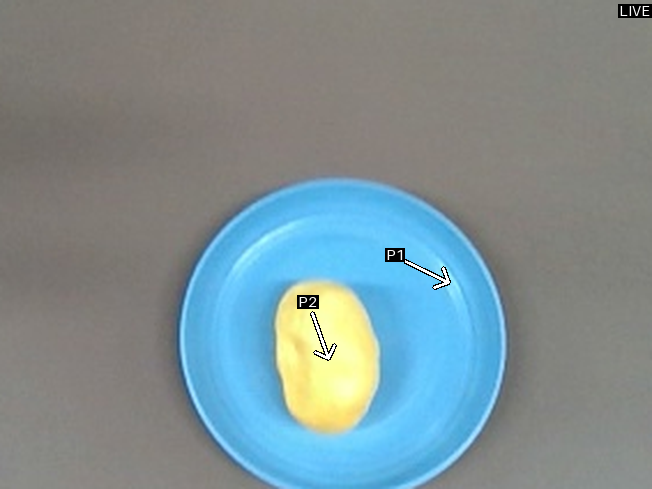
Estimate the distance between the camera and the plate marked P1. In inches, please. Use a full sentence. Looking through the camera, the plate marked P1 is about 22.2 in away.
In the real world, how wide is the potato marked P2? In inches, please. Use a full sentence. The potato marked P2 has a width of 2.4 in.
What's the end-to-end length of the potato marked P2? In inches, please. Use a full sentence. The longest visible dimension of the potato marked P2 is 3.5 in.
